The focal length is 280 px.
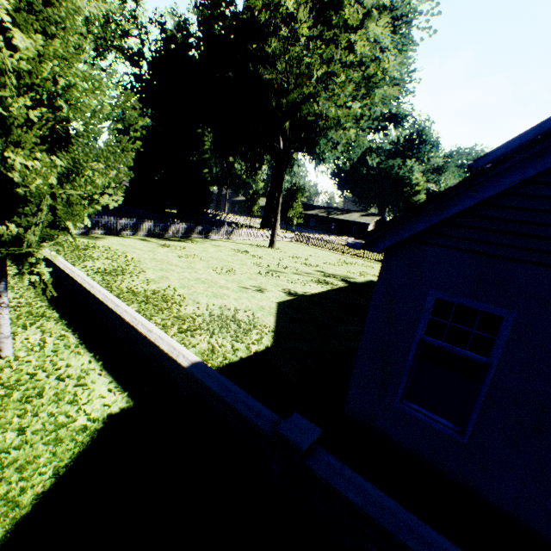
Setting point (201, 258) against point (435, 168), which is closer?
point (201, 258)

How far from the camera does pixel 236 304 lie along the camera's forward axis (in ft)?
34.1

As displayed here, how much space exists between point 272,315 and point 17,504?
24.5 ft

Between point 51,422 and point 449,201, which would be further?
point 51,422

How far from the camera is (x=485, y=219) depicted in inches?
146

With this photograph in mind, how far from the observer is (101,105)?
5.23 m

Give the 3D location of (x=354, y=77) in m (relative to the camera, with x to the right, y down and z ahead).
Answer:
(5.78, -14.55, 20.20)

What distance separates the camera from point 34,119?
160 inches

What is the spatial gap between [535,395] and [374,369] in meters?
2.07

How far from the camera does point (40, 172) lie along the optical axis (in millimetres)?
4168

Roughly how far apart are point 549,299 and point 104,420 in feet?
21.0

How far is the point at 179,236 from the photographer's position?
78.4 feet

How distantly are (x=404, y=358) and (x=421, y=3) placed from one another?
43562 millimetres

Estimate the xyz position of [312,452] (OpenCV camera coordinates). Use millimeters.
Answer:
(460, 2172, 3383)

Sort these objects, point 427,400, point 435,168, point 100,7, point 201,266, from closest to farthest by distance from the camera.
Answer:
point 100,7
point 427,400
point 201,266
point 435,168

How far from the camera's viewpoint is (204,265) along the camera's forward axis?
15.6 m

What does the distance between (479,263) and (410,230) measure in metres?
1.02

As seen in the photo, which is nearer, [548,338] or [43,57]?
[548,338]

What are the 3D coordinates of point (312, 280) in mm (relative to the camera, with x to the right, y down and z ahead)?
(2264, 286, 16656)

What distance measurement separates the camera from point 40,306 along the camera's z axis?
7.48m

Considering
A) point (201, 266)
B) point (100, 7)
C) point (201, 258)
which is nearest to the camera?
point (100, 7)

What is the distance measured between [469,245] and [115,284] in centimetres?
1081

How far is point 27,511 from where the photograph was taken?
9.77ft
